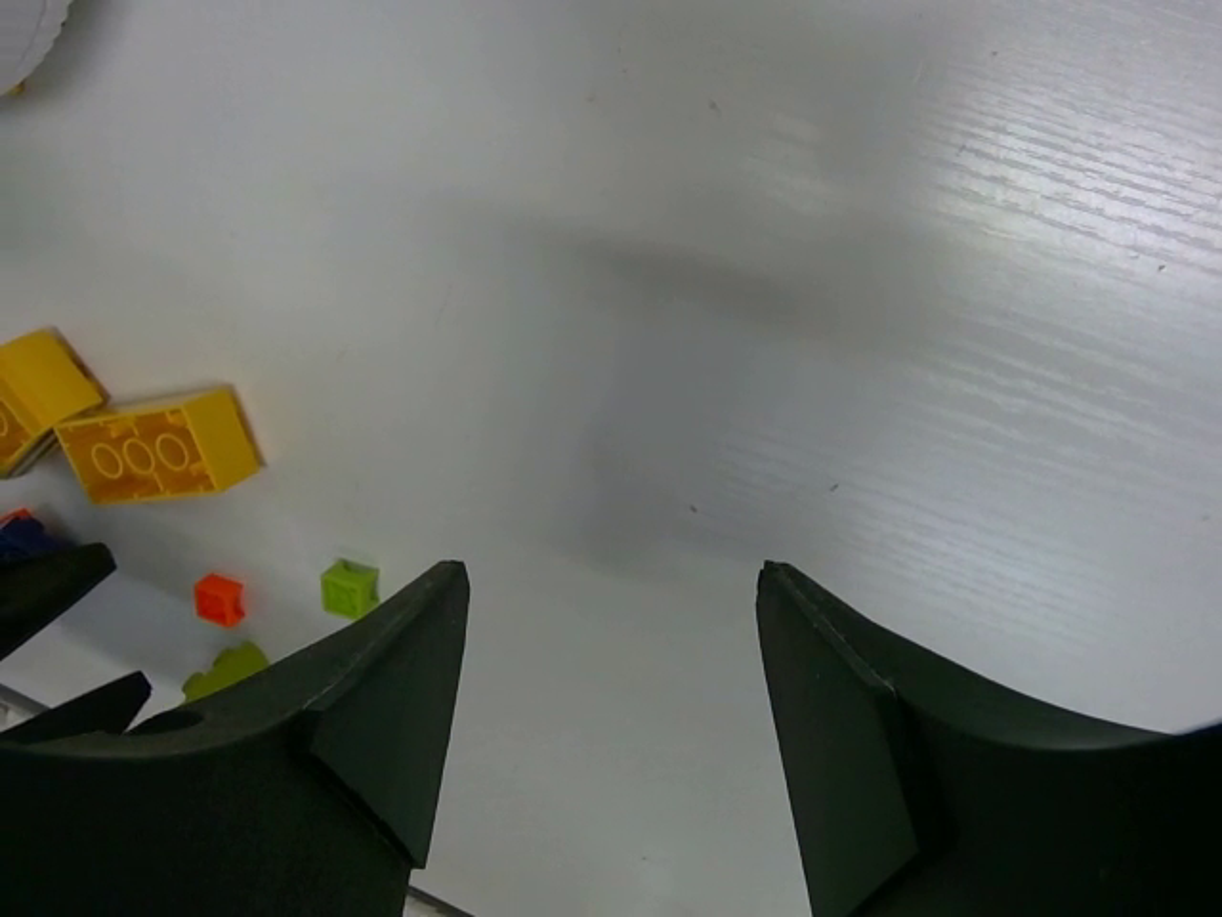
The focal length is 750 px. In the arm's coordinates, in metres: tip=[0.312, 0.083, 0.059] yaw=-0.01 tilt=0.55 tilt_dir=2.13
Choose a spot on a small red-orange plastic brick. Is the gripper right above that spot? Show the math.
Small red-orange plastic brick: at (218, 593)
Spot straight below the gripper: (696, 446)
Offset right in the image ~ -0.184 m
Offset up in the image ~ -0.079 m
Image right, in the arm's axes = (cos(yaw), sin(yaw)) = (cos(-0.01), sin(-0.01)) = (1.000, -0.010)
Image up, in the arm's axes = (-sin(yaw), cos(yaw)) = (0.010, 1.000)
Move = offset right * image right + offset up * image up = -0.184 * (1.000, -0.010) + (-0.079) * (0.010, 1.000) = (-0.185, -0.077) m
New position = tip + move = (0.312, 0.083) + (-0.185, -0.077) = (0.127, 0.006) m
Distance to move = sqrt((-0.185)**2 + (-0.077)**2) = 0.200 m
Lined up (within 0.02 m)? 0.200 >= 0.02, so no
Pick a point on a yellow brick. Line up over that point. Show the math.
Yellow brick: at (180, 447)
Spot straight below the gripper: (696, 446)
Offset right in the image ~ -0.169 m
Offset up in the image ~ -0.012 m
Image right, in the arm's axes = (cos(yaw), sin(yaw)) = (cos(-0.01), sin(-0.01)) = (1.000, -0.010)
Image up, in the arm's axes = (-sin(yaw), cos(yaw)) = (0.010, 1.000)
Move = offset right * image right + offset up * image up = -0.169 * (1.000, -0.010) + (-0.012) * (0.010, 1.000) = (-0.169, -0.010) m
New position = tip + move = (0.312, 0.083) + (-0.169, -0.010) = (0.143, 0.073) m
Distance to move = sqrt((-0.169)**2 + (-0.010)**2) = 0.169 m
Lined up before moving (within 0.02 m)? 0.169 >= 0.02, so no
